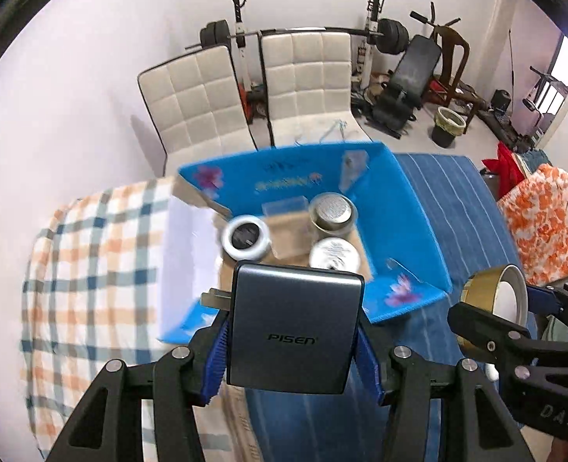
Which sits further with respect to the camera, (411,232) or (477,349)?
(411,232)

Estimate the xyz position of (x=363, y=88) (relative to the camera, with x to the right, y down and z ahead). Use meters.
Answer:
(0.703, -1.294, 1.798)

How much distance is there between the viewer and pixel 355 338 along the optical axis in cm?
9.2

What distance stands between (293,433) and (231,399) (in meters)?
0.104

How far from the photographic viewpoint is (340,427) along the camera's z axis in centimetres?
24.9

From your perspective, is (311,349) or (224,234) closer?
(311,349)

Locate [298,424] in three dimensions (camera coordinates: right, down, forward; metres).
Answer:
(0.019, 0.273, 0.256)

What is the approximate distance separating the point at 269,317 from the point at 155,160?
4.475 ft

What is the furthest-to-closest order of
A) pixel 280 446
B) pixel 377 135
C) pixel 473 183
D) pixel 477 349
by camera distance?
pixel 377 135, pixel 473 183, pixel 280 446, pixel 477 349

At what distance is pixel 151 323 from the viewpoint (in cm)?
33.8

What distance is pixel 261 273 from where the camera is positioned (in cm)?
9.4

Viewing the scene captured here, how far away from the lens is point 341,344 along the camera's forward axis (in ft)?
0.298

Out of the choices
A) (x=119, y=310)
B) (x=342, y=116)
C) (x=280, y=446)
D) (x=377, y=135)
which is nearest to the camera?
(x=280, y=446)

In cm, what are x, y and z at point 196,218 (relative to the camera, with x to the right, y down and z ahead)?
(-14.2, -2.0, 36.8)

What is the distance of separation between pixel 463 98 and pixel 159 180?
7.152 ft

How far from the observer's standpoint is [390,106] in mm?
1453

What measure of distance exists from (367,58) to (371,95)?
13.57 inches

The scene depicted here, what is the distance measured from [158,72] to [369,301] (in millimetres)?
1062

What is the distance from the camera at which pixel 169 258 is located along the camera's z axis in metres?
0.287

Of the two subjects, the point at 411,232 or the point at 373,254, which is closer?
the point at 411,232

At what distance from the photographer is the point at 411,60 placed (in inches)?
50.62

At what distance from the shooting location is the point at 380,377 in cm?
6.4

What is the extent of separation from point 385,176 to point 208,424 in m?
0.471
